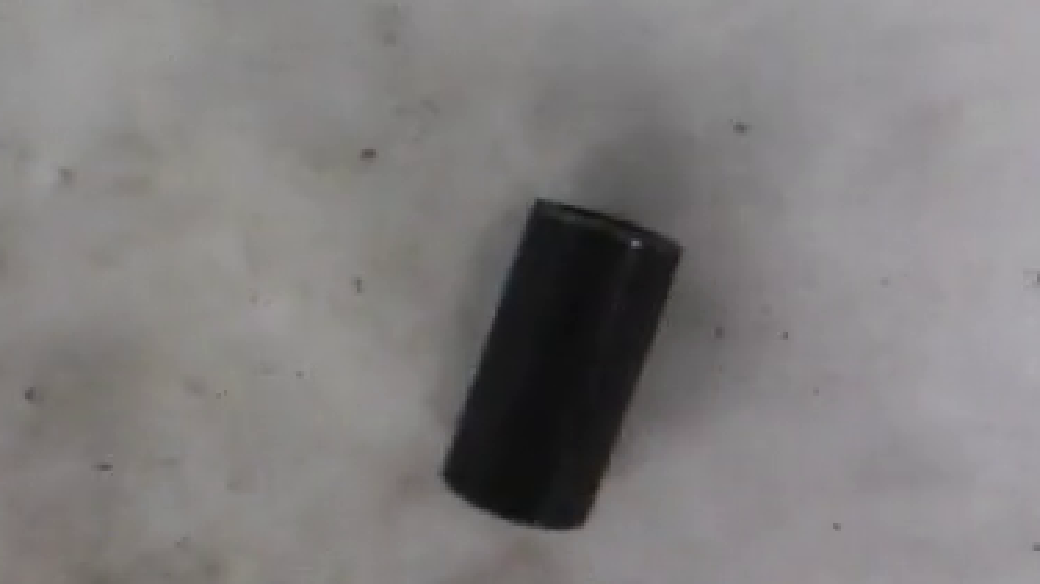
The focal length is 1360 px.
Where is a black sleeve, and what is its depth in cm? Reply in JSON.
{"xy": [565, 363], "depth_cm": 14.3}
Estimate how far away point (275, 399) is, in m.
0.166
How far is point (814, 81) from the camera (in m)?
0.149
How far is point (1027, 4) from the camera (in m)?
0.144
